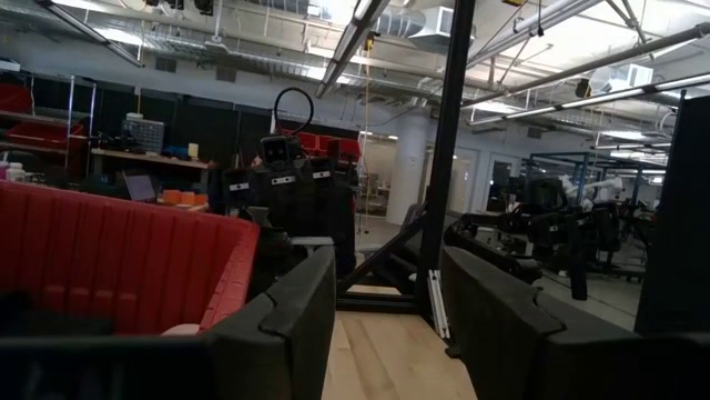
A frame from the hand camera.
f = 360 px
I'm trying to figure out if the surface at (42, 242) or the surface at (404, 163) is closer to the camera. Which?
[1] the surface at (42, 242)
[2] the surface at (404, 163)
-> 1
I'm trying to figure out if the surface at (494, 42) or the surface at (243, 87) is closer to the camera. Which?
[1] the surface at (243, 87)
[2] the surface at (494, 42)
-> 2
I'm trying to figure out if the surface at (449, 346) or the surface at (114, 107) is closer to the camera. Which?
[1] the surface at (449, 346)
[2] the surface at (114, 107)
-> 1
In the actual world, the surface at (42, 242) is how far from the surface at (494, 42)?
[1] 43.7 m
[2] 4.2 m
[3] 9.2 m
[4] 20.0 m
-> 2
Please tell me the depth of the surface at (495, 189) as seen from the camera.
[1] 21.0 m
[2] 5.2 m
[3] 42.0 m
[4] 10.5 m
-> 2
